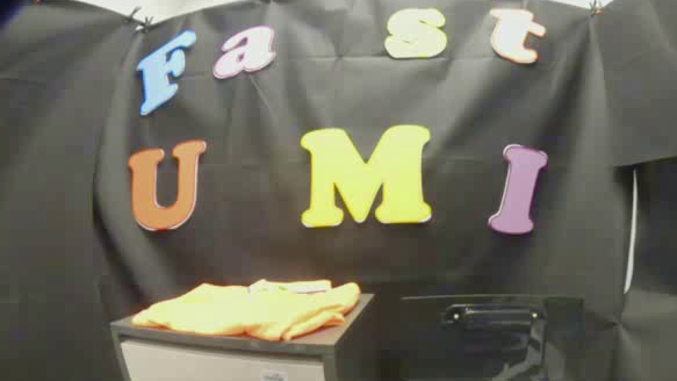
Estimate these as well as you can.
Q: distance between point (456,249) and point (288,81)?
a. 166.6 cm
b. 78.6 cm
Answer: b
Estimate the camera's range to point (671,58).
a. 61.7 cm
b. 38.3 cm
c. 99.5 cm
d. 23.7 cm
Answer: a
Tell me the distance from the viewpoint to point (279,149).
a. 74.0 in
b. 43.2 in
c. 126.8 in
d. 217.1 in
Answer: b
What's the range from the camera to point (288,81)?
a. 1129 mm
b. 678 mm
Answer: a
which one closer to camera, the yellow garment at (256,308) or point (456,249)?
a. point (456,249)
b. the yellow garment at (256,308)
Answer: b
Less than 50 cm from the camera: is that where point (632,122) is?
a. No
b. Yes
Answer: a
